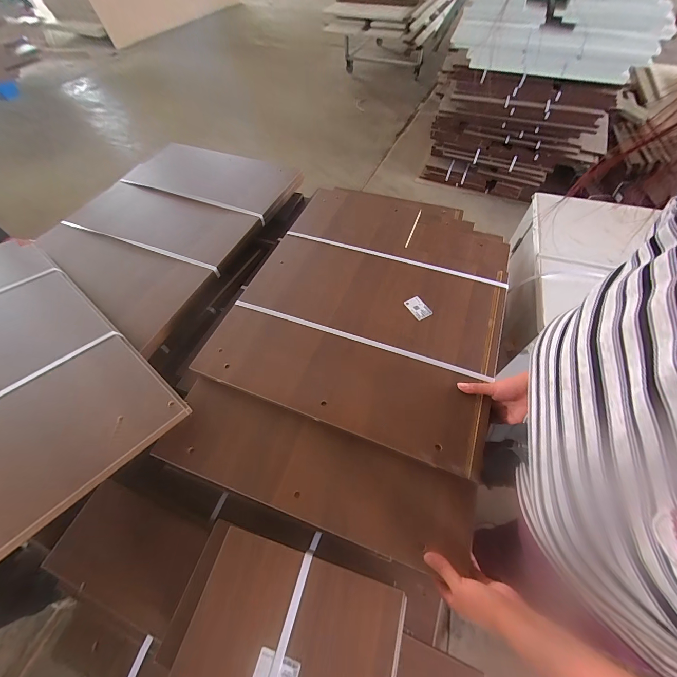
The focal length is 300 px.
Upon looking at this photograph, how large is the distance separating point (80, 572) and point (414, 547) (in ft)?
1.984

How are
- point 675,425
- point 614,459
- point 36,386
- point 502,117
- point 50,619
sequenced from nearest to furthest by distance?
1. point 675,425
2. point 614,459
3. point 36,386
4. point 50,619
5. point 502,117

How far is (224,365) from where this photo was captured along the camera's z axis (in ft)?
2.071

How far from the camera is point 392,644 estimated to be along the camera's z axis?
437 millimetres

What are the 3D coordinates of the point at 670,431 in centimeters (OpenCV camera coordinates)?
(20.4, 5.7, 18.4)

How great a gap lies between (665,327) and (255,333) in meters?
0.627

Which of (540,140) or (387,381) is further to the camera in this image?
(540,140)

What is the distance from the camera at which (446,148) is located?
1.939 metres

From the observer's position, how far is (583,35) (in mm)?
1382

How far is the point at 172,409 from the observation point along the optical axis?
1.774 ft

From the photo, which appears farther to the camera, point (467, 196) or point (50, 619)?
point (467, 196)

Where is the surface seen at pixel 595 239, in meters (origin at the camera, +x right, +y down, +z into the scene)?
(0.749, -0.288, 0.870)

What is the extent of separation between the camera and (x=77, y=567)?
550 millimetres

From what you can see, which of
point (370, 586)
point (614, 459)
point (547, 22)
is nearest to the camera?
point (614, 459)

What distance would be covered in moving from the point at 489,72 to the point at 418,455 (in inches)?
79.90

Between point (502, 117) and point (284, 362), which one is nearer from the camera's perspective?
point (284, 362)

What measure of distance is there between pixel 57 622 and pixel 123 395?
1.046m

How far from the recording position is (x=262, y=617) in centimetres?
45.3

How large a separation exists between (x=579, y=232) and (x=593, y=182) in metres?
1.363

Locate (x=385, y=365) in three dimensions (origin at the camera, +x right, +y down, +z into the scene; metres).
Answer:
(0.098, 0.058, 0.625)

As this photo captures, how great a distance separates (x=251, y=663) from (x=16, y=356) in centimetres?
83.7

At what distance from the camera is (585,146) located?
168.8 centimetres

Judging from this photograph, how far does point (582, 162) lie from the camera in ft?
5.700
